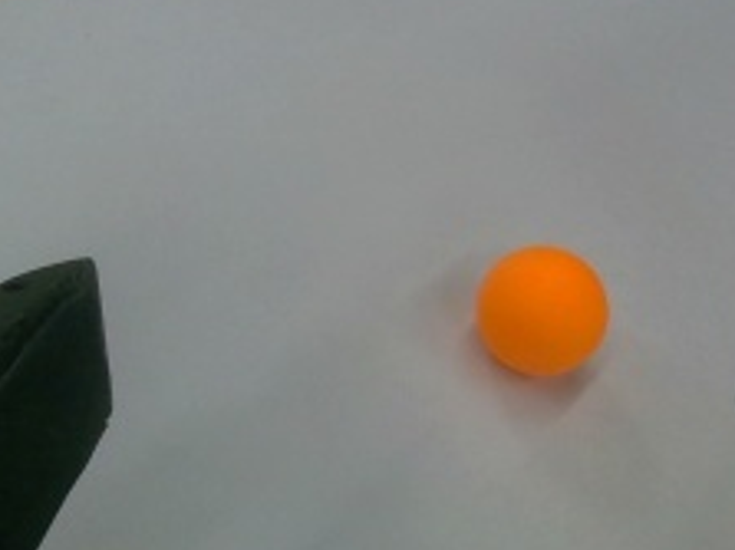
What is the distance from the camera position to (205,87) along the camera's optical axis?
0.298 m

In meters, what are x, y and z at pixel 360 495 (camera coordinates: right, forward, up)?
(-0.002, 0.197, -0.060)

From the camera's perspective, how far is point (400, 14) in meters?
0.366

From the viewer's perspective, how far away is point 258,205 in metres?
0.260

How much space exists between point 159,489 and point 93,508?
1.7 centimetres

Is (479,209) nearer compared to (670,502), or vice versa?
(670,502)

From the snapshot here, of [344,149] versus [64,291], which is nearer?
[64,291]

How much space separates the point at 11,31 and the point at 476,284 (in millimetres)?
223

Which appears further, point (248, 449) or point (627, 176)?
point (627, 176)

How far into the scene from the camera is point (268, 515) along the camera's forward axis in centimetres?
18.9

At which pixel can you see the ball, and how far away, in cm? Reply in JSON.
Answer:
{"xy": [545, 311], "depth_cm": 20.9}

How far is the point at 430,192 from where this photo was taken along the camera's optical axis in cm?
28.2

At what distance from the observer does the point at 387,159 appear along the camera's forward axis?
0.951 feet

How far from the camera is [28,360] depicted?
0.233 ft

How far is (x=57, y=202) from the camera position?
24.3cm

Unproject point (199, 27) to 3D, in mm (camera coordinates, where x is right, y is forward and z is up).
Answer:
(-78, 325, 115)

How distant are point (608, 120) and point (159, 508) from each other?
26.4 cm
